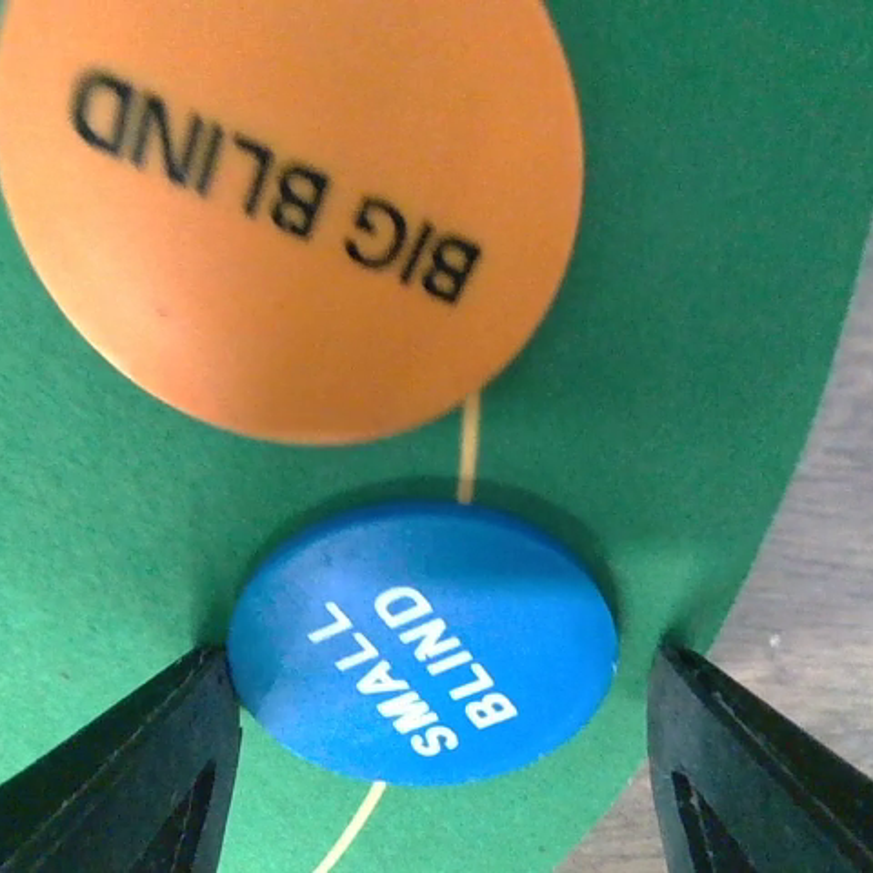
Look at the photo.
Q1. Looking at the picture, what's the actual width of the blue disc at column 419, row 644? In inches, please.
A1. 2 in

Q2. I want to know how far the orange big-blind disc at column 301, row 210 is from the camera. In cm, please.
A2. 6 cm

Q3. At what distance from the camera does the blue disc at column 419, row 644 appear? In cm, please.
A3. 9 cm

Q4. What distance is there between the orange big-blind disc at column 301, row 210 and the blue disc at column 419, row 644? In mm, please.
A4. 52 mm

